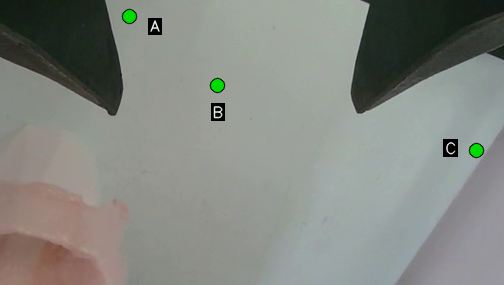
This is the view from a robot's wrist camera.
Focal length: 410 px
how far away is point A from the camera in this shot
592 millimetres
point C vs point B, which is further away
point C
